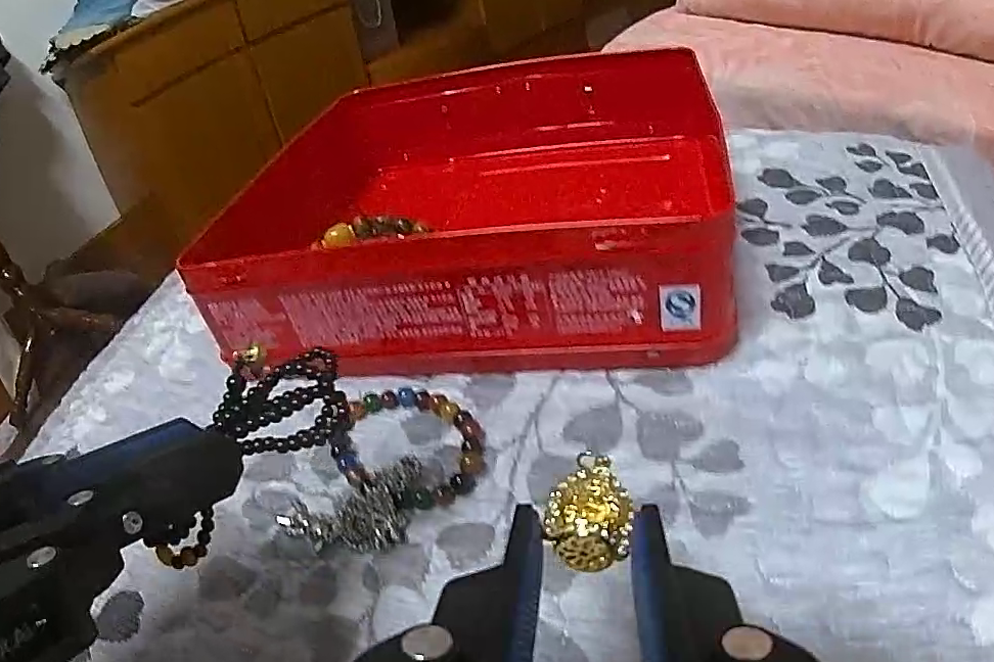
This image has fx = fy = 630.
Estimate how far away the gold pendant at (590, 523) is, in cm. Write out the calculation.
Physical span ≈ 2.1 cm
Endpoints: (565, 477), (613, 565)
Span in pixels = √((613 − 565)² + (565 − 477)²) = 100 px
Depth = focal length × physical span ÷ span in pixels = 630 × 2.1 ÷ 100 = 13.2 cm
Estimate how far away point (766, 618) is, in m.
0.170
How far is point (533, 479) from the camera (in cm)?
21.9
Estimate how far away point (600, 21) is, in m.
2.637
